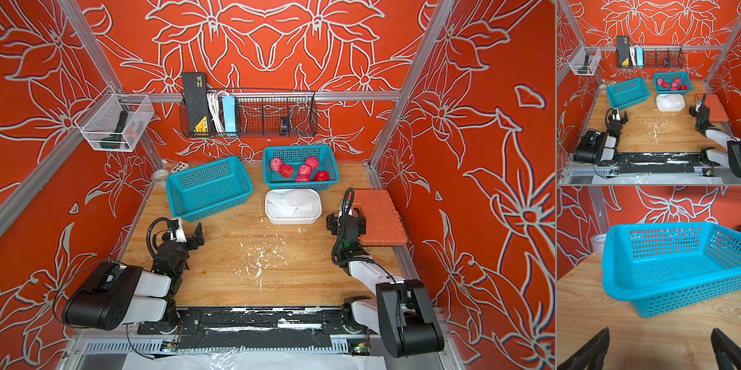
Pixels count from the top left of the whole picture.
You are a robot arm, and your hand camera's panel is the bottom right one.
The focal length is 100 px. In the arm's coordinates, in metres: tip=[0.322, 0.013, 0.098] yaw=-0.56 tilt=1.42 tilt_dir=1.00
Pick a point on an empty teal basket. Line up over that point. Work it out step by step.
Empty teal basket: at (687, 283)
Spot straight below the gripper: (658, 366)
Error right in the picture ≈ 0.031 m
Error up in the picture ≈ 0.048 m
Picture right, in the arm's axes = (cos(yaw), sin(yaw)) = (cos(-0.56), sin(-0.56)) = (0.847, -0.531)
Picture up, in the arm's axes = (-sin(yaw), cos(yaw)) = (0.531, 0.847)
Move = error right × picture right + error up × picture up = 0.031 × (0.847, -0.531) + 0.048 × (0.531, 0.847) = (0.052, 0.024) m
New position = tip + move = (0.322, 0.013) + (0.052, 0.024) = (0.374, 0.037) m
Distance to move = √(0.052² + 0.024²) = 0.057 m
Lined up before the move (within 0.02 m)? 0.057 ≥ 0.02, so no
